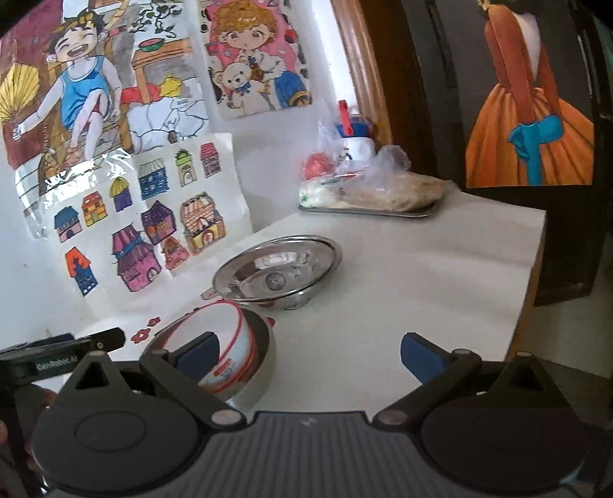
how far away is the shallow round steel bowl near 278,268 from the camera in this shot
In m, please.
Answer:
0.397
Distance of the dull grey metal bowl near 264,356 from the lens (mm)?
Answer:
195
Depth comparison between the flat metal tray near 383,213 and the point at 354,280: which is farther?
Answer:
flat metal tray near 383,213
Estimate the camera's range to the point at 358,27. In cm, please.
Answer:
49.2
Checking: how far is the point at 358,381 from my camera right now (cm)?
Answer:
21.8
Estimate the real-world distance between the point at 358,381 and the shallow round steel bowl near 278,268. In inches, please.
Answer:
8.6
